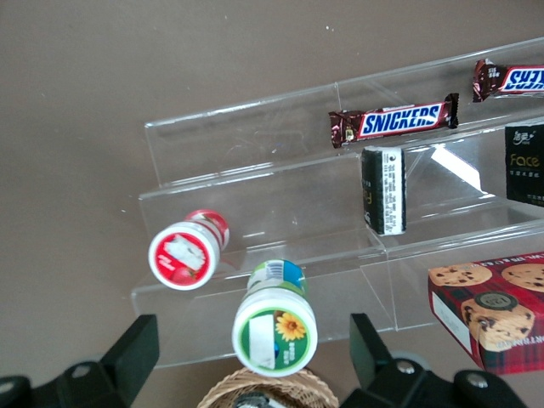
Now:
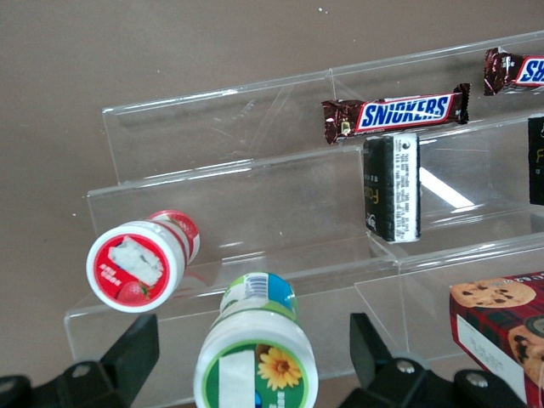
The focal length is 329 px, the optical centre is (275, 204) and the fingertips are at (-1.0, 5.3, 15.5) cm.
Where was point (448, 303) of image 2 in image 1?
[427, 282]
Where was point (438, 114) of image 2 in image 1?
[430, 121]
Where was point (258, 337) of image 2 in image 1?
[275, 306]
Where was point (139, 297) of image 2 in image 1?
[188, 278]
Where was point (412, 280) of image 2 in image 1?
[404, 263]
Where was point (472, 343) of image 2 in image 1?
[441, 313]
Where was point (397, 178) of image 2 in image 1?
[385, 184]
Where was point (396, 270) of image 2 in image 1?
[385, 257]
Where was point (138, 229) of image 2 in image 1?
[186, 228]
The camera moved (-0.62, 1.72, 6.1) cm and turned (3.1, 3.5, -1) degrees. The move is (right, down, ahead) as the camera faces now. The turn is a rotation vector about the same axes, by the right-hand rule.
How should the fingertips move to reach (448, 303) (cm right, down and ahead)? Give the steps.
Match in image 1: (427, 282)
Lens distortion: small
Corrected for the turn = (427, 282) rotated by (-3.1, -3.5, 1) degrees = (404, 301)
Parallax in x = 404 - 448 = -44 px
Pixels from centre = 404 - 275 = 129 px
Depth = (focal length × move right - pixels from centre × move ahead) / parallax = (329 × (-0.62) - 129 × 6.1) / (-44) = (-203.98 - 786.9) / (-44) = -990.88 / (-44) = 22.5 cm
Right of the camera = (x - centre x) × depth / focal length = (448 - 275) × 22.5 / 329 = 11.8 cm
Down from the camera = (y - centre y) × depth / focal length = (303 - 204) × 22.5 / 329 = 6.8 cm
Offset = (right, down, depth) - fingertips = (11.8, 6.8, 22.5) - (-1.0, 5.3, 15.5) = (12.8, 1.5, 7.0) cm
Between the fingers? no
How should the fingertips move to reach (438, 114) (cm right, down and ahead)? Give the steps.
Match in image 1: (430, 121)
Lens distortion: small
Corrected for the turn = (430, 121) rotated by (-3.1, -3.5, 1) degrees = (406, 144)
Parallax in x = 406 - 438 = -32 px
Pixels from centre = 406 - 275 = 131 px
Depth = (focal length × move right - pixels from centre × move ahead) / parallax = (329 × (-0.62) - 131 × 6.1) / (-32) = (-203.98 - 799.1) / (-32) = -1003.08 / (-32) = 31.3 cm
Right of the camera ≈ 15.5 cm
Down from the camera ≈ -8.7 cm
Offset = (right, down, depth) - fingertips = (15.5, -8.7, 31.3) - (-1.0, 5.3, 15.5) = (16.5, -14.0, 15.8) cm
Between the fingers? no
